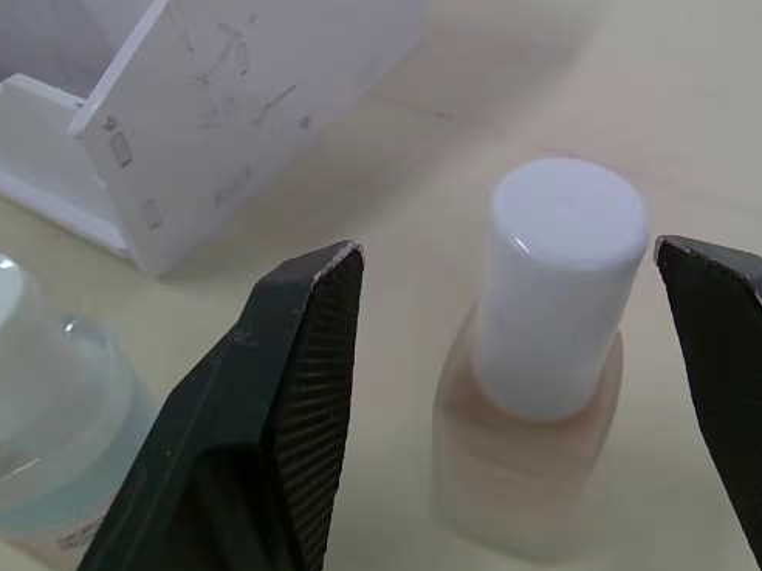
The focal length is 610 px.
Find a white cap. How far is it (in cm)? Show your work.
Location: (17, 352)
Edges: (19, 268), (19, 434)
Span in pixels = 434 - 268 = 166 px
Physical span ≈ 2.3 cm
Depth = focal length × physical span / span in pixels = 610 × 2.3 / 166 = 8.5 cm
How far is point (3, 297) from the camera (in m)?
0.080
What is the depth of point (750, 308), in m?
0.072
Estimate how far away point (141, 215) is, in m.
0.191
